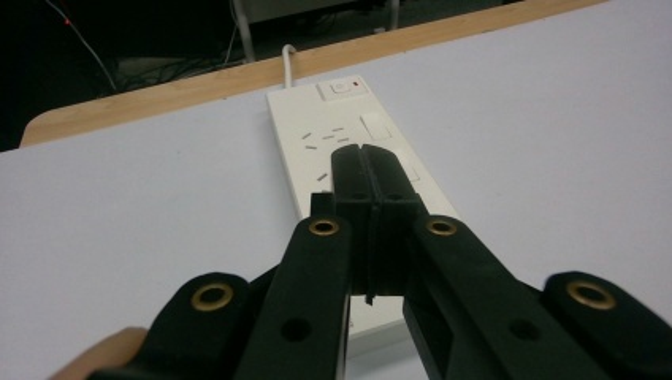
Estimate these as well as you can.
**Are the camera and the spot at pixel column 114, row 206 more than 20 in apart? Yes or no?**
no

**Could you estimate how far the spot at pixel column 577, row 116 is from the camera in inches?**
11.5 in

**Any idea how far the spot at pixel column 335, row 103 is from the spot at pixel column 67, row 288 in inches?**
8.6 in

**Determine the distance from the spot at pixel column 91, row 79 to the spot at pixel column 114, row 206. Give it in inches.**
59.2 in

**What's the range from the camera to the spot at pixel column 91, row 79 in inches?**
55.1 in

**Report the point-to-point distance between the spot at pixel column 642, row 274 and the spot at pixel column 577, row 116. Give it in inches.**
6.1 in

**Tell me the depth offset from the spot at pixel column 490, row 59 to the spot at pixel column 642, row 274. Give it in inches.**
-7.1 in

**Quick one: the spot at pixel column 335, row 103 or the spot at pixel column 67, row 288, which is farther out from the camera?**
the spot at pixel column 335, row 103

